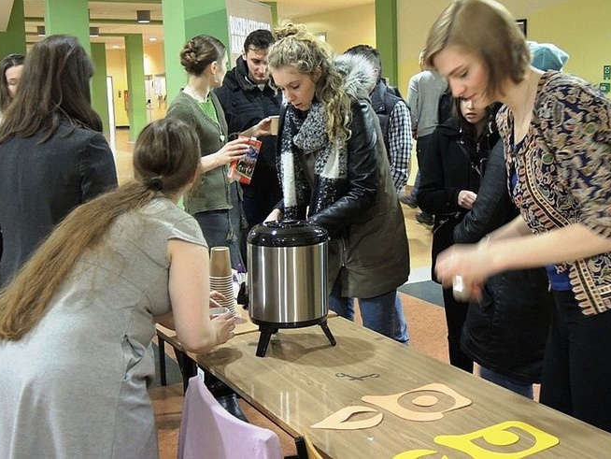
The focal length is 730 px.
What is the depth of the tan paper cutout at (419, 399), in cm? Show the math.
Edges: (361, 398), (471, 404)
True size: about 22.0 cm
Size in the image = sqrt((471 - 361)^2 + (404 - 398)^2) = 110 px
Depth = focal length * true size / size in the image = 730 * 22.0 / 110 = 146.0 cm
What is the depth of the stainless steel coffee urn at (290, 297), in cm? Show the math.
Edges: (255, 226), (265, 356)
True size: about 32.4 cm
Size in the image = sqrt((265 - 255)^2 + (356 - 226)^2) = 130 px
Depth = focal length * true size / size in the image = 730 * 32.4 / 130 = 181.9 cm
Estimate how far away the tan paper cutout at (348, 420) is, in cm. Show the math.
Edges: (313, 424), (379, 424)
True size: about 12.6 cm
Size in the image = 379 - 313 = 66 px
Depth = focal length * true size / size in the image = 730 * 12.6 / 66 = 139.4 cm
